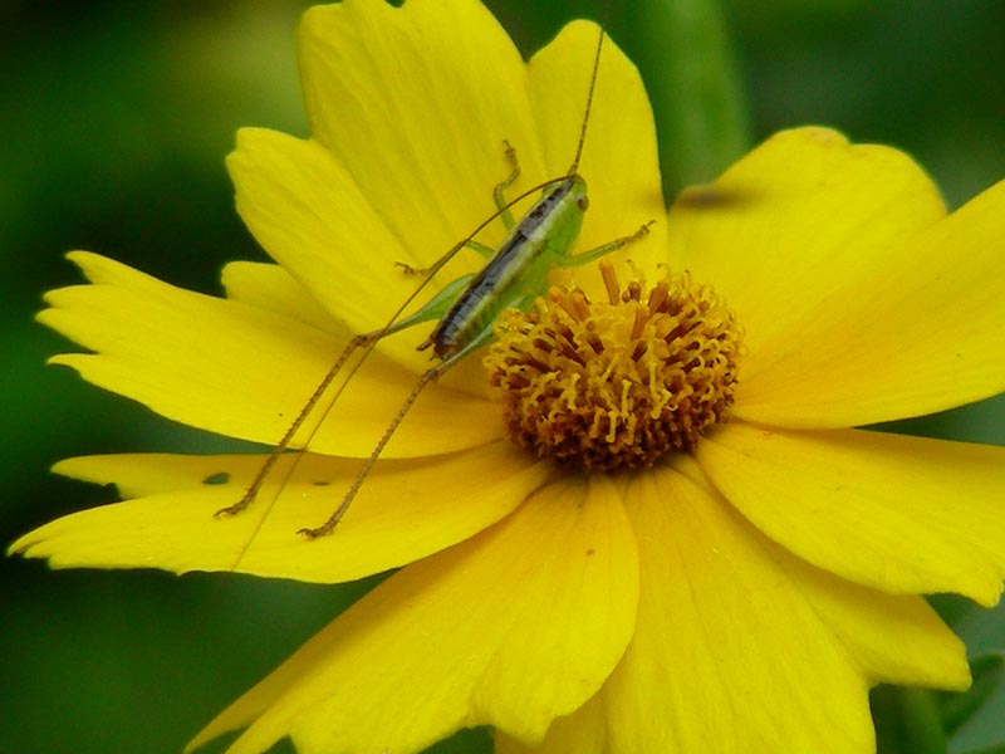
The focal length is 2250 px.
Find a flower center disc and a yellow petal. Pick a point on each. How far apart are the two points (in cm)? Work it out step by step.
Flower center disc: pixel (616, 372), depth: about 11.2 cm
Yellow petal: pixel (275, 514), depth: about 10.6 cm
Difference across the image: about 1.8 cm
Depth difference = 11.2 - 10.6 = 0.6 cm
Distance = sqrt(difference across the image^2 + depth difference^2) = sqrt(1.8^2 + 0.6^2) = 1.9 cm
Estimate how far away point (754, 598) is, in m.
0.099
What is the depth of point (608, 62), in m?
0.120
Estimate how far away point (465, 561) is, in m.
0.105
